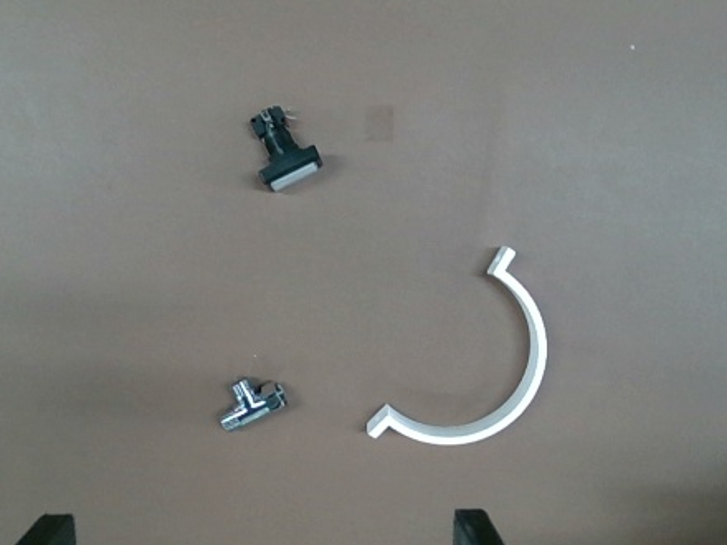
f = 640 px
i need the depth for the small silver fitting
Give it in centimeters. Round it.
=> 53 cm
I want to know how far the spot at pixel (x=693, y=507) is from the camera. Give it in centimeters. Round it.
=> 58 cm
